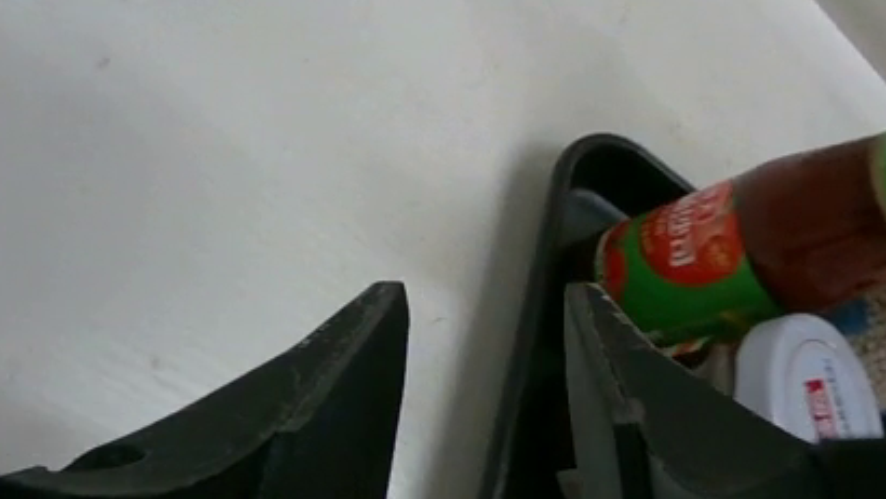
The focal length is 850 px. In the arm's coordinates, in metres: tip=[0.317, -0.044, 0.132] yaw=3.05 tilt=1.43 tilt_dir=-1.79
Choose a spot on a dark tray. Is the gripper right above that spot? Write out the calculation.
Dark tray: at (608, 180)
Spot straight below the gripper: (213, 424)
Error right in the picture ≈ 0.142 m
Error up in the picture ≈ 0.122 m
Picture right, in the arm's axes = (cos(yaw), sin(yaw)) = (cos(3.05), sin(3.05)) = (-0.996, 0.091)
Picture up, in the arm's axes = (-sin(yaw), cos(yaw)) = (-0.091, -0.996)
Move = error right × picture right + error up × picture up = 0.142 × (-0.996, 0.091) + 0.122 × (-0.091, -0.996) = (-0.153, -0.109) m
New position = tip + move = (0.317, -0.044) + (-0.153, -0.109) = (0.164, -0.153) m
Distance to move = √((-0.153)² + (-0.109)²) = 0.188 m
Lined up (within 0.02 m)? 0.188 ≥ 0.02, so no
